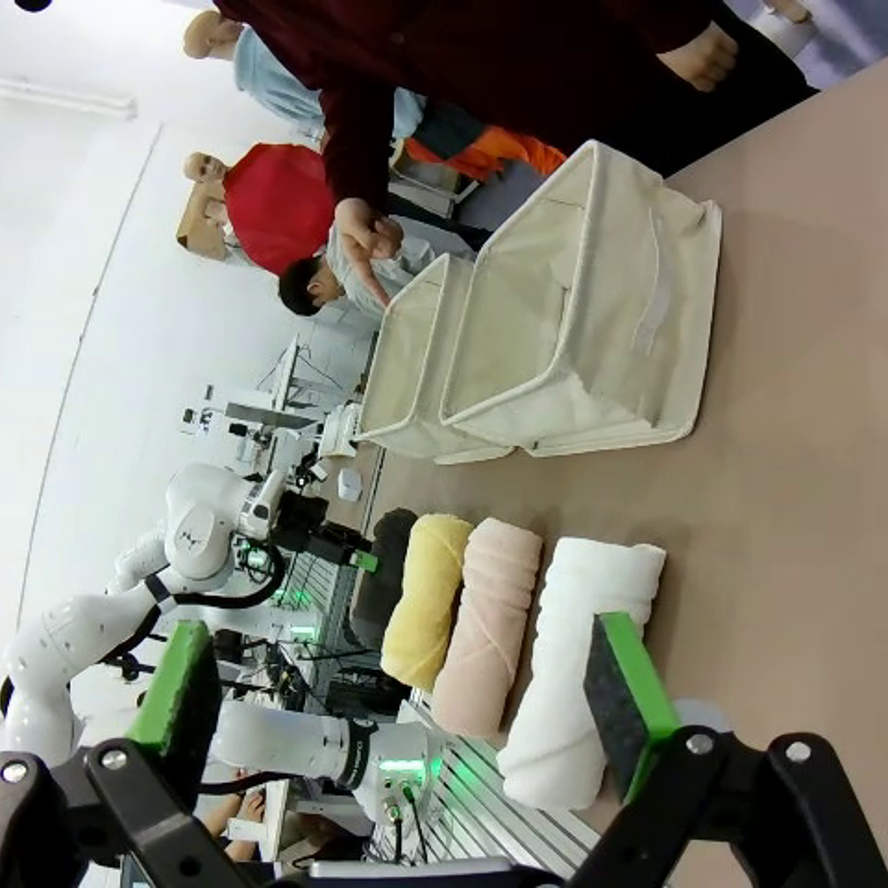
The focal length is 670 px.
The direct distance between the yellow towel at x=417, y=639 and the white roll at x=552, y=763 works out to 35.4 cm.
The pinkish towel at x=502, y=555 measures 6.4 cm across.
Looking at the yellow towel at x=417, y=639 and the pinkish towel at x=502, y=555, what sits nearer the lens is the pinkish towel.
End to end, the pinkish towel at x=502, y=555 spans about 21.4 cm.
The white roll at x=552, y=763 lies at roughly 45.5 cm from the camera.
